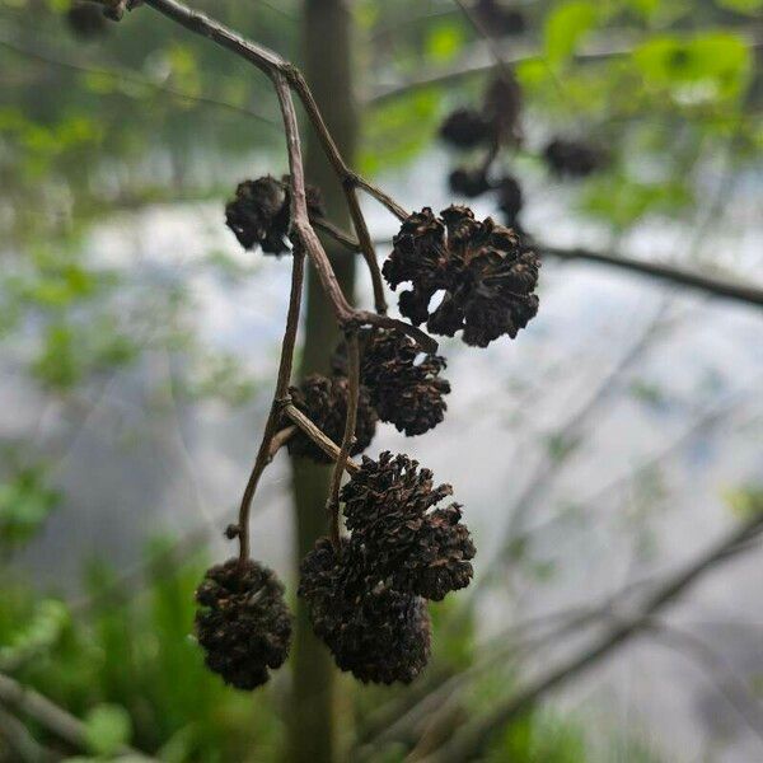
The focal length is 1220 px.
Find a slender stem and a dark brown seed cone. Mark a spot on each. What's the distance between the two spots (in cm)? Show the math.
Slender stem: pixel (276, 401), depth ~ 14.7 cm
Dark brown seed cone: pixel (464, 275), depth ~ 15.0 cm
Difference across the image ~ 2.8 cm
Depth difference = 15.0 - 14.7 = 0.3 cm
Distance = sqrt(difference across the image**2 + depth difference**2) = sqrt(2.8**2 + 0.3**2) = 2.8 cm
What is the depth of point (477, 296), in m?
0.150
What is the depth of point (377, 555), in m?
0.149
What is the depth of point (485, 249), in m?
0.151
